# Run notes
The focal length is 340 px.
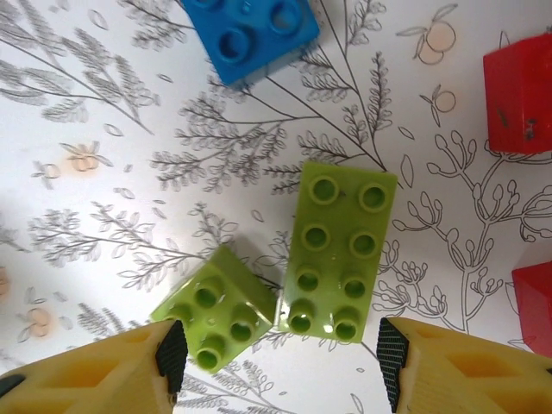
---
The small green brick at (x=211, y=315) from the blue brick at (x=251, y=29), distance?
roughly 8.9 centimetres
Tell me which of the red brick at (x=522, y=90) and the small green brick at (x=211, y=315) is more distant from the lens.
the small green brick
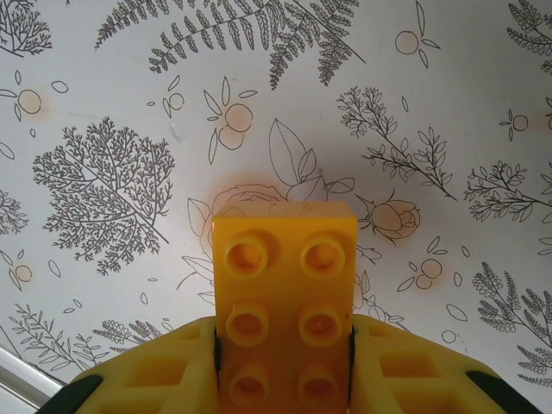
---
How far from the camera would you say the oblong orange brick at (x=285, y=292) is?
roughly 8.1 centimetres
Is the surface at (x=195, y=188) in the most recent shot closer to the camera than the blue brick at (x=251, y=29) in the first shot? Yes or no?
no
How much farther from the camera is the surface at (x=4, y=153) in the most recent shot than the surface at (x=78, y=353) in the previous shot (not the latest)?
6.1 centimetres
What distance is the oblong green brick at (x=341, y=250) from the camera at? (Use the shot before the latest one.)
roughly 11.4 centimetres
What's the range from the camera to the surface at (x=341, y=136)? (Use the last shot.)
roughly 12.8 centimetres
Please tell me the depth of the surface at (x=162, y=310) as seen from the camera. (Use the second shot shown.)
roughly 14.5 centimetres
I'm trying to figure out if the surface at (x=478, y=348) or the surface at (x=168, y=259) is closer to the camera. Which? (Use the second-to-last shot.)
the surface at (x=478, y=348)
